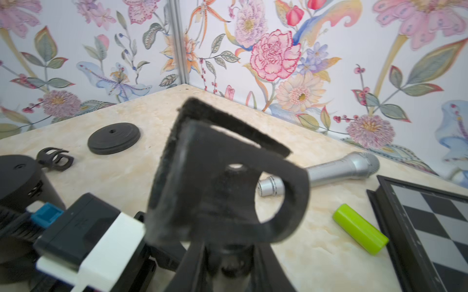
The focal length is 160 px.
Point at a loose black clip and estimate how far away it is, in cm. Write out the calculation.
Position in the image: (55, 159)
Endpoints: (53, 170), (56, 148)
Span in the image = √((56 - 53)² + (170 - 148)²) = 22 px
Actual span ≈ 4.3 cm
Distance = focal length · actual span / span in the image = 160 · 4.3 / 22 = 31.3 cm
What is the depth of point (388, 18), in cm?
31.4
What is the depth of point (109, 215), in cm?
10.1
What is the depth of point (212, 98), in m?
0.63
